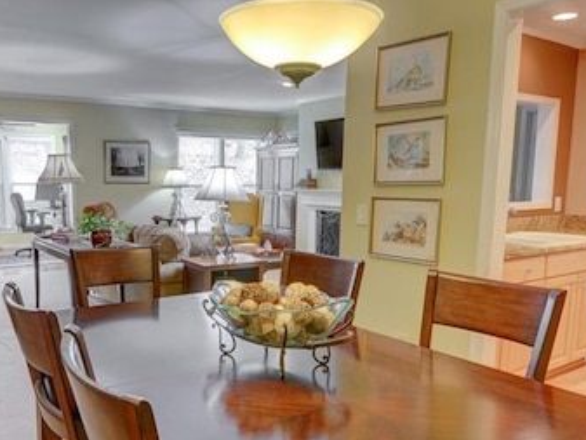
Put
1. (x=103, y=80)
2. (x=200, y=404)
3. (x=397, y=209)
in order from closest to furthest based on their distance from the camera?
(x=200, y=404)
(x=397, y=209)
(x=103, y=80)

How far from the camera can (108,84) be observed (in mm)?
6470

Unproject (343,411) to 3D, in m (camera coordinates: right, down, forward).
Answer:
(0.11, 0.45, 1.28)

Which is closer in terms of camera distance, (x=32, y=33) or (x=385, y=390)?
(x=385, y=390)

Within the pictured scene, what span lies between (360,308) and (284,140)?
5.97 meters

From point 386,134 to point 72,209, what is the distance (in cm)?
583

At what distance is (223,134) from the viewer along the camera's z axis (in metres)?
9.28

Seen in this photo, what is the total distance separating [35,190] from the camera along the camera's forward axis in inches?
378

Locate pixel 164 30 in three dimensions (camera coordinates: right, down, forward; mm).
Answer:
(-1005, -1451, 4194)

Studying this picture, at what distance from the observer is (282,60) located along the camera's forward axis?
1647 mm

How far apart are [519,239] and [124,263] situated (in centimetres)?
298

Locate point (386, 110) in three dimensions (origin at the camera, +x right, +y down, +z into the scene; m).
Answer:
(0.52, -0.62, 3.29)

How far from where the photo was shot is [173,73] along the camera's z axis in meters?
5.91

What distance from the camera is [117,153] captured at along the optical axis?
7941mm

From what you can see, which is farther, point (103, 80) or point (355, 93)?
point (103, 80)

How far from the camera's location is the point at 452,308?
192 cm

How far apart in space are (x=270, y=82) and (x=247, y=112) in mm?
2983

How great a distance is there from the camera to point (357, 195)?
349 centimetres

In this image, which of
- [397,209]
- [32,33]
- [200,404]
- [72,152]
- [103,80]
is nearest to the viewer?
[200,404]

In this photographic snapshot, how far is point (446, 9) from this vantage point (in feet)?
9.89

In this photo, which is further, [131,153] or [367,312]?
[131,153]

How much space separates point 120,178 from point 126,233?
9.41 feet

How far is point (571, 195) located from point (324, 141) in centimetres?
392
